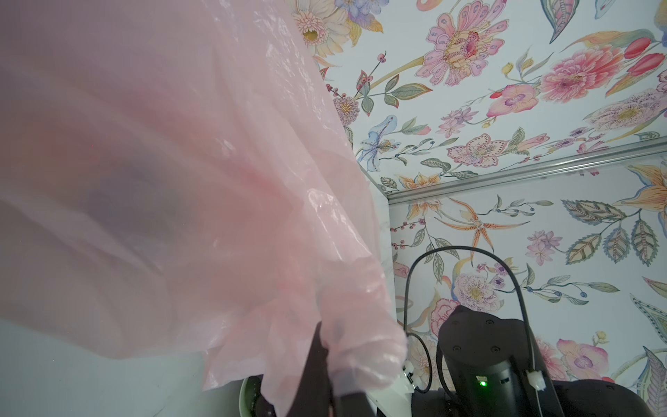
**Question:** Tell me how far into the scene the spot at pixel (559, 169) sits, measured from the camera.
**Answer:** The camera is 690 mm from the spot at pixel (559, 169).

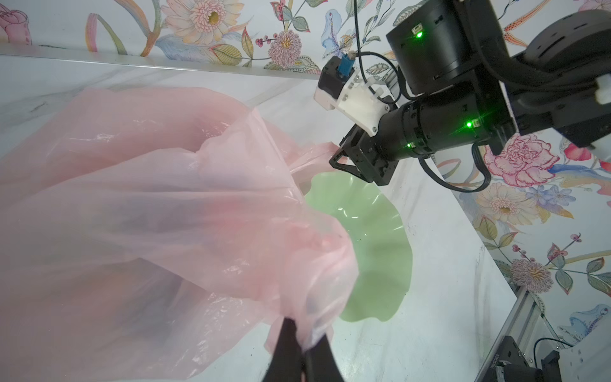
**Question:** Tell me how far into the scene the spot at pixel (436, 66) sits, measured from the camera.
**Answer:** The camera is 179 mm from the spot at pixel (436, 66).

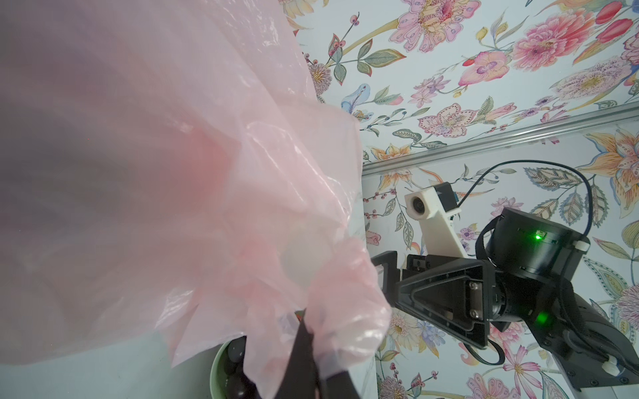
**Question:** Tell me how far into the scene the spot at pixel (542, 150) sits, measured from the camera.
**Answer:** The camera is 672 mm from the spot at pixel (542, 150).

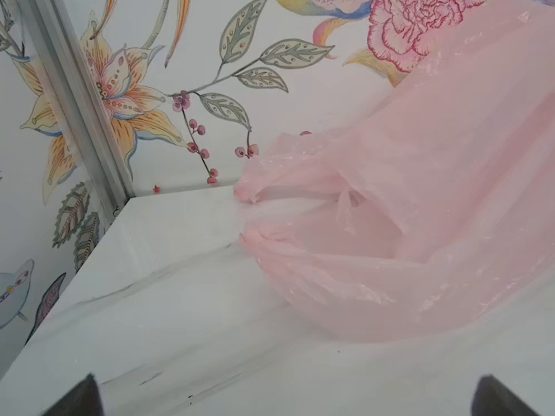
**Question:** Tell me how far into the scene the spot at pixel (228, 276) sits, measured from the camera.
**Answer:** The camera is 353 mm from the spot at pixel (228, 276).

